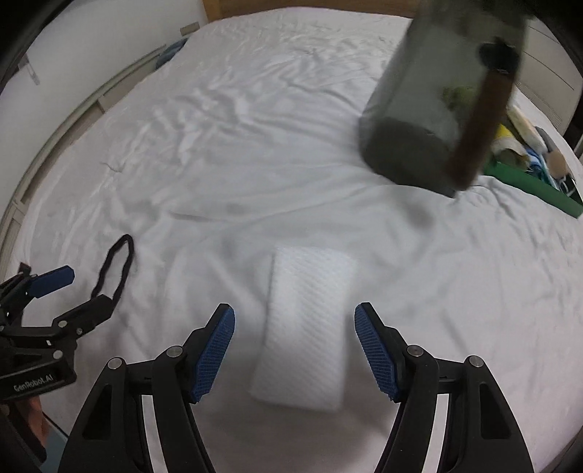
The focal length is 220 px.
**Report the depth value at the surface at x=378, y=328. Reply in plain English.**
That's 8.9 cm.

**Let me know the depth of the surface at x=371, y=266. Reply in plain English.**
17.7 cm.

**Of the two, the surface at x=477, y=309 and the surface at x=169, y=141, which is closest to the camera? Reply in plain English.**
The surface at x=477, y=309 is in front.

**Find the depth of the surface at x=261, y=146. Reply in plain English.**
26.4 cm from the camera.

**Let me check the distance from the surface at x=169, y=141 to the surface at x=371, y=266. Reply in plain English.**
Around 35.6 cm, point to point.

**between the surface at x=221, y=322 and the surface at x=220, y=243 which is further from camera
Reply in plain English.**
It's the surface at x=220, y=243.

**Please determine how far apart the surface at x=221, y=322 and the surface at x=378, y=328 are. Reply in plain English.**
Around 7.2 cm.

